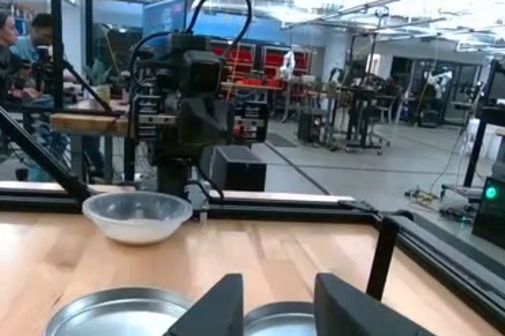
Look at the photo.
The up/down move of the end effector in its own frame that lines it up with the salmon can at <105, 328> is 2.0 inches down.
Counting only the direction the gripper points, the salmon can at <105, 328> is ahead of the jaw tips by 2.3 inches.
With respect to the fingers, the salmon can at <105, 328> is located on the left.
